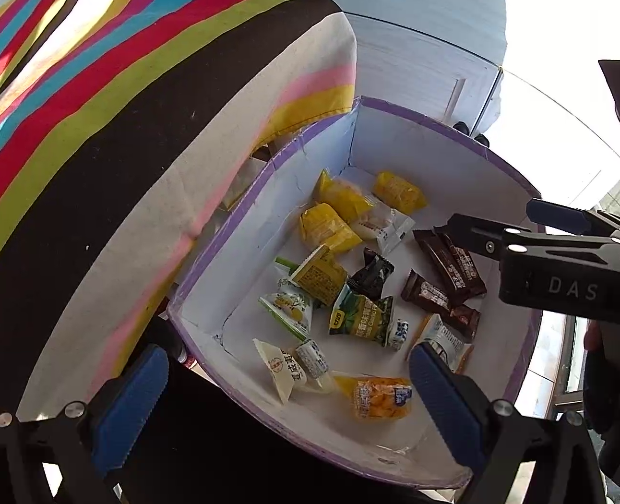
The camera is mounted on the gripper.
**Is the camera more than 20 cm away from the spot at pixel (411, 294)? Return a boolean.**
true

**Using depth, how far is the spot at pixel (295, 181) from the orange packet at pixel (380, 398) (centimeters)? Answer in a sentence.**
The actual distance between the spot at pixel (295, 181) and the orange packet at pixel (380, 398) is close to 21.8 cm.

**What's the distance between the green packet at pixel (363, 321) and the brightly striped cloth at pixel (99, 141) (centimeters)? Answer in a sentence.**
The green packet at pixel (363, 321) and the brightly striped cloth at pixel (99, 141) sit about 26.1 cm from each other.

**What's the distance to the orange packet at pixel (380, 398) from the camera position (centimeters)? Answer in a sentence.**
Along the camera's viewing axis, the orange packet at pixel (380, 398) is 22.8 cm out.

**Tell me by how much the green packet at pixel (363, 321) is farther from the camera than the brightly striped cloth at pixel (99, 141). Answer in centimeters. Answer in a sentence.**
From the camera, the green packet at pixel (363, 321) is more distant than the brightly striped cloth at pixel (99, 141) by 18.0 cm.

**Let me know whether the cardboard box at pixel (435, 127) is farther from the camera than 70 cm. Return a boolean.**
false

